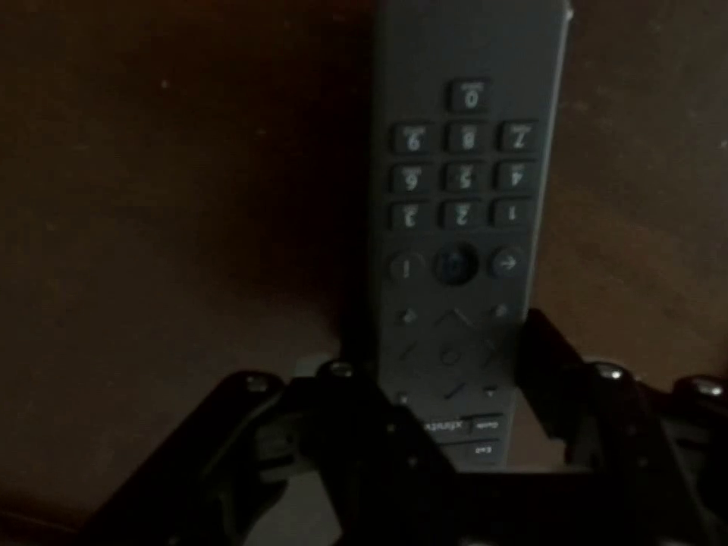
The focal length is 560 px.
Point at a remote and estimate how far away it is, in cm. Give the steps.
Pixel: (462, 235)
Edges: (368, 212), (536, 237)
Apparent span = √((536 − 368)² + (237 − 212)²) = 170 px
Actual span ≈ 4.4 cm
Distance from the camera = focal length × actual span ÷ apparent span = 560 × 4.4 ÷ 170 = 14.5 cm
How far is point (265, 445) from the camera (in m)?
0.114
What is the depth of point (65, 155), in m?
0.149
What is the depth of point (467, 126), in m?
0.131
